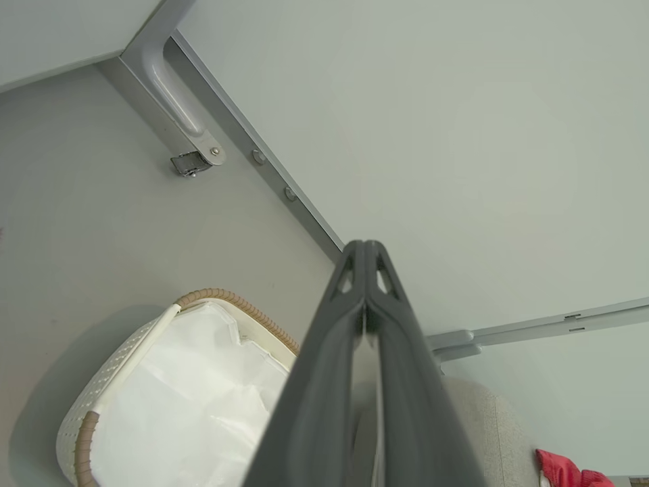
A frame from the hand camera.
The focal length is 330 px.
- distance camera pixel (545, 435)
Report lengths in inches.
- Approx. 41.7 inches.
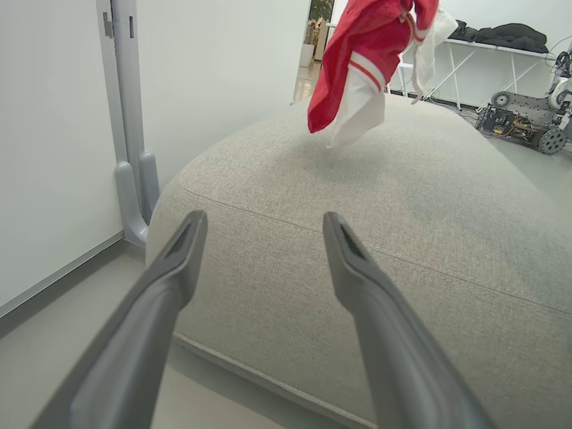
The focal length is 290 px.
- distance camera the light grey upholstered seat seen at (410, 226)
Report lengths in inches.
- Approx. 11.9 inches.
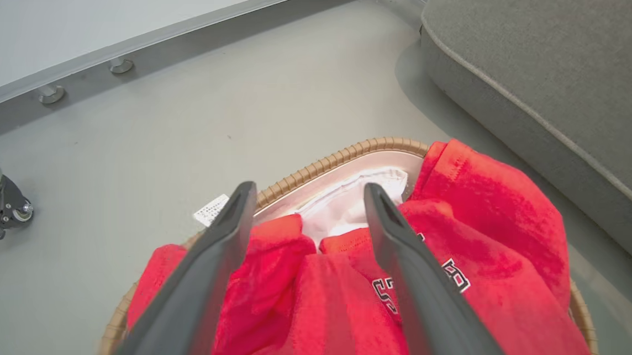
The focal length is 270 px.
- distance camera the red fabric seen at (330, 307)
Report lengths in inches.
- Approx. 6.2 inches.
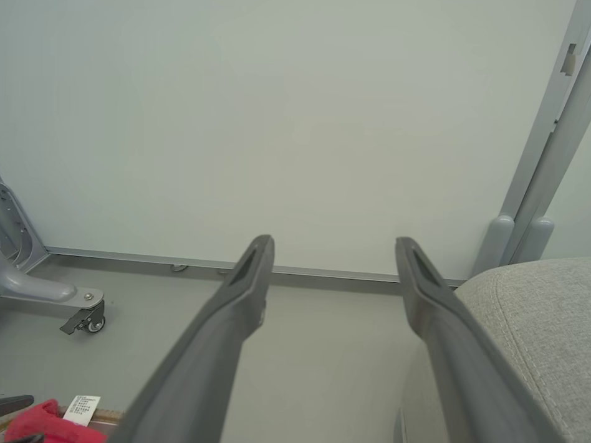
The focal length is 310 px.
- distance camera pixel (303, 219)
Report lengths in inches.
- Approx. 21.8 inches.
